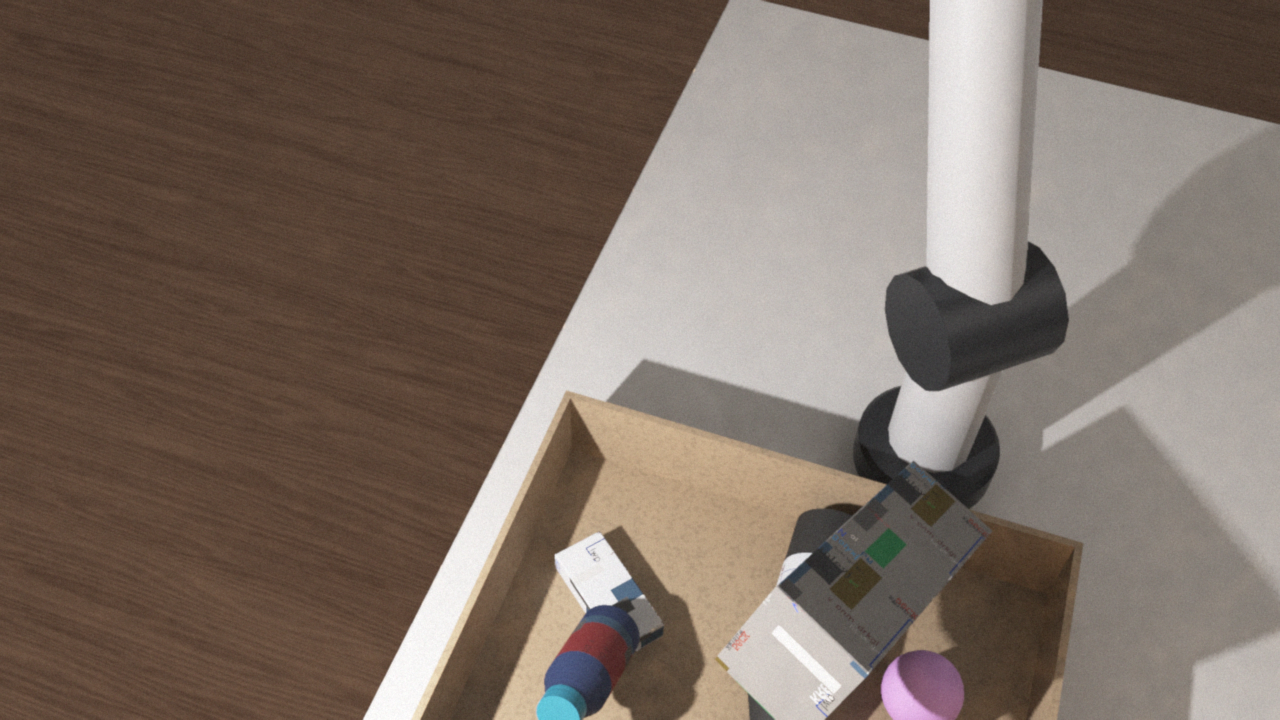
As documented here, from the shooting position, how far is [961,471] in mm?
1021

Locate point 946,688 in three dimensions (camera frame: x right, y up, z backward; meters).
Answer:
(0.210, -0.225, -0.888)

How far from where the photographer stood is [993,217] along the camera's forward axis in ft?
2.750

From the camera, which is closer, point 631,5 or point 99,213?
point 99,213

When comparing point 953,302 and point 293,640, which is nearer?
point 953,302

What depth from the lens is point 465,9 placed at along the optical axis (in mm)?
2763

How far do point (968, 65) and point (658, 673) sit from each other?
1.557 feet

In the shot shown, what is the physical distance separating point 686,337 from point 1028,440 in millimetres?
302

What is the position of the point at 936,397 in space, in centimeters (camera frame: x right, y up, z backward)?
(21.7, -2.7, -94.9)

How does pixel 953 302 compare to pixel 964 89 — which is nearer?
pixel 964 89

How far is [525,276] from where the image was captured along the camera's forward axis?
2309 millimetres

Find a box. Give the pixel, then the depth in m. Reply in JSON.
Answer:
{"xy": [607, 584], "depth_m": 0.964}

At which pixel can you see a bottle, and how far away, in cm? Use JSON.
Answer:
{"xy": [589, 664], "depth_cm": 85.7}

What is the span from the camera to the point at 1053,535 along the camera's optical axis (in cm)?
94.1

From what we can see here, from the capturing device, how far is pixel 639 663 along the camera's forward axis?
0.950m

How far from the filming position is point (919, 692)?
0.886m

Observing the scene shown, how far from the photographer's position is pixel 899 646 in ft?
3.160

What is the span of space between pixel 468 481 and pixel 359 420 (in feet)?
0.715

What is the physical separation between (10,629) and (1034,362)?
150.5cm
